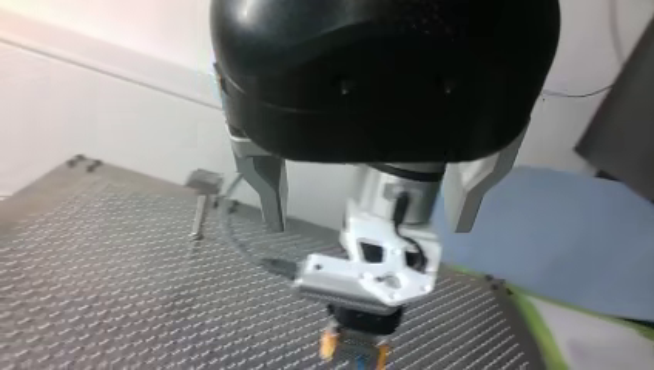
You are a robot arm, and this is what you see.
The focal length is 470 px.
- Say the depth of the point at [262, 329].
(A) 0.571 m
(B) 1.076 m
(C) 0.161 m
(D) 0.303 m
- A
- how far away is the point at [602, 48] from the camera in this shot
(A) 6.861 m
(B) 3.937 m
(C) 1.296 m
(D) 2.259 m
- C
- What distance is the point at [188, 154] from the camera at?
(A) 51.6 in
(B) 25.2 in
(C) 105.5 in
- A
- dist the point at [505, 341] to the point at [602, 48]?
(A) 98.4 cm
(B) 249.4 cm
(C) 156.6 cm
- A
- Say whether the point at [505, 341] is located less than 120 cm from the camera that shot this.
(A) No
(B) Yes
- B
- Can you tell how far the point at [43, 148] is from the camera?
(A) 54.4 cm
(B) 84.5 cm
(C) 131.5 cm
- C
